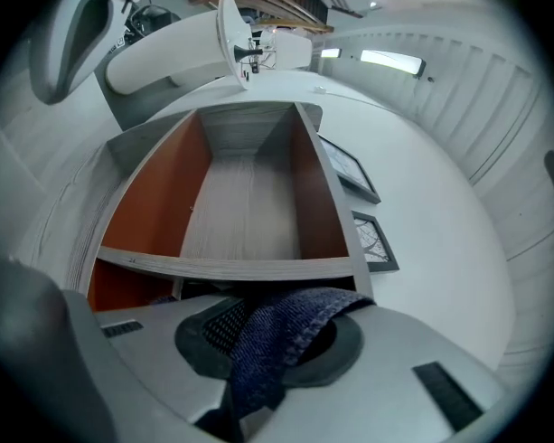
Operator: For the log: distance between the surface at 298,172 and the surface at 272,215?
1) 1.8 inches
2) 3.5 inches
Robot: 2
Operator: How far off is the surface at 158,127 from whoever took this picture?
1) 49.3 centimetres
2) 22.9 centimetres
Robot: 2
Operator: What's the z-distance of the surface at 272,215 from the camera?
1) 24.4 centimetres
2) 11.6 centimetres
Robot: 1
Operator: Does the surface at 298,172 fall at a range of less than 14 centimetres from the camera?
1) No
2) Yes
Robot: 1
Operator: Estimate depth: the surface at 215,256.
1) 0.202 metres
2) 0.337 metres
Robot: 1
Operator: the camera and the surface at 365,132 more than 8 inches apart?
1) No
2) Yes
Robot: 2
